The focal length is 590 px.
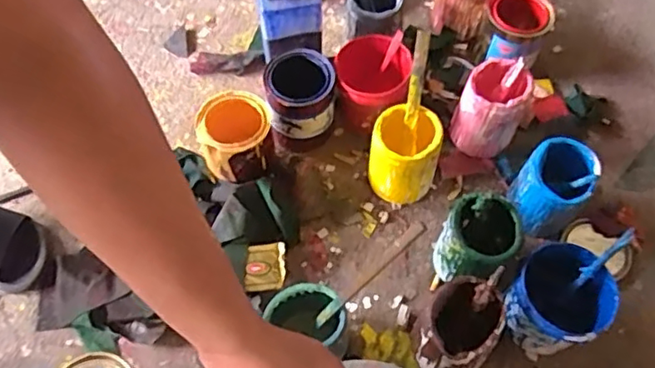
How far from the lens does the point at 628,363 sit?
81.3cm

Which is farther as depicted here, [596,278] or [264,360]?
[596,278]

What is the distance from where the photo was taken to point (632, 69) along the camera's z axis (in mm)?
1062

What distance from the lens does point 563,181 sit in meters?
0.844

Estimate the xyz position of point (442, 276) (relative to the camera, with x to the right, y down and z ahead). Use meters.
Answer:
(0.168, 0.134, 0.860)

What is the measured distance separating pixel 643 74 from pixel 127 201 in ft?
3.269

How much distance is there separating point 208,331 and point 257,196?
0.440 m

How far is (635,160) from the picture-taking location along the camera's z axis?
0.972 meters

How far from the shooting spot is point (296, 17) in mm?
903

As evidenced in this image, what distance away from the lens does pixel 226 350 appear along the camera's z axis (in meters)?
0.435

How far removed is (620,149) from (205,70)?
72.6cm

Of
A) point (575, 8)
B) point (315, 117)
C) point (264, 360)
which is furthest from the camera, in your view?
point (575, 8)

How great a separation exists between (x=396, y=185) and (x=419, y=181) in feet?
0.135

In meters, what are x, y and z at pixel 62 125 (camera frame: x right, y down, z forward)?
(-0.156, -0.035, 0.347)

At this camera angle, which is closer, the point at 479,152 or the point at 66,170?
the point at 66,170

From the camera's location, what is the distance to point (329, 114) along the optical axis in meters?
0.941

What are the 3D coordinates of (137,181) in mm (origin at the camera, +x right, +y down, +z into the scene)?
(-121, -1, 374)

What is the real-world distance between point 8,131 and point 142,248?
0.107 meters

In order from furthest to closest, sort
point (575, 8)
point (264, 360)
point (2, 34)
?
point (575, 8), point (264, 360), point (2, 34)

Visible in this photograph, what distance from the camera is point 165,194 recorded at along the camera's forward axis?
384 mm

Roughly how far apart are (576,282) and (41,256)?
756 millimetres

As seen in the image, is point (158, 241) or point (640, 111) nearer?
point (158, 241)

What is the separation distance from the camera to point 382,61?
0.974m
